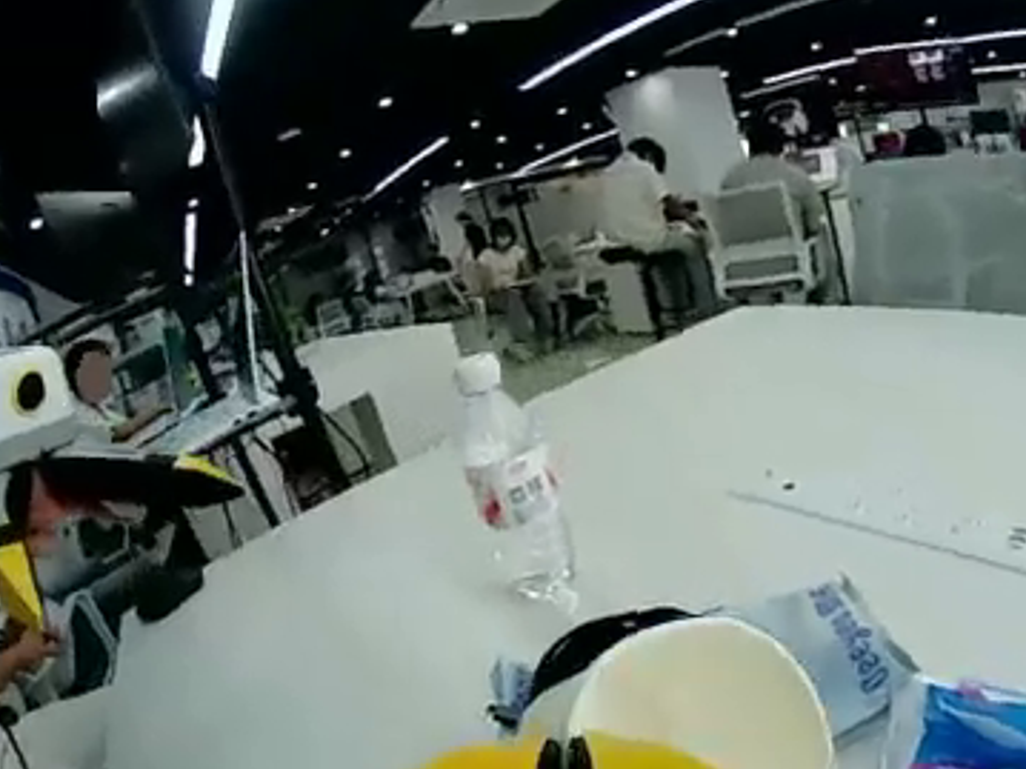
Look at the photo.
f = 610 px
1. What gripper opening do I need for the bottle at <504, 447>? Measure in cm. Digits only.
5.8
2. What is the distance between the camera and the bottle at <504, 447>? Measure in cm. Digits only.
40.8
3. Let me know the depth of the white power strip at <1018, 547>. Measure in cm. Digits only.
32.9
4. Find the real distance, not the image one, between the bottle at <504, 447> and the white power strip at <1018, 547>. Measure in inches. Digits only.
14.6
